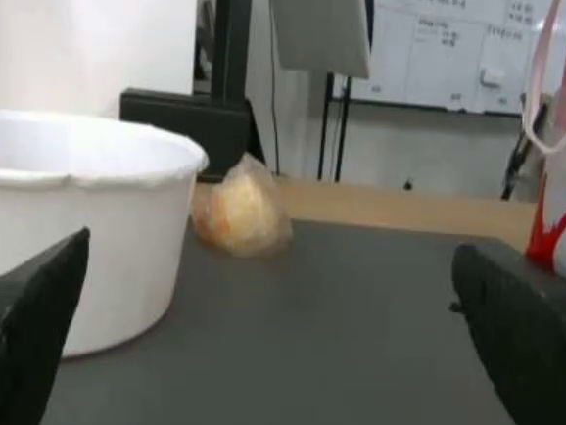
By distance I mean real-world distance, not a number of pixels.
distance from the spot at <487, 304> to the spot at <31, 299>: 4 inches
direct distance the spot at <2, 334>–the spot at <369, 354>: 12 inches
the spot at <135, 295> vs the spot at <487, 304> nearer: The spot at <487, 304>
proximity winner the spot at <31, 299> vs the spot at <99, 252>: The spot at <31, 299>
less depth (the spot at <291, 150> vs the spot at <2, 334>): The spot at <2, 334>
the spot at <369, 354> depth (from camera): 14 inches
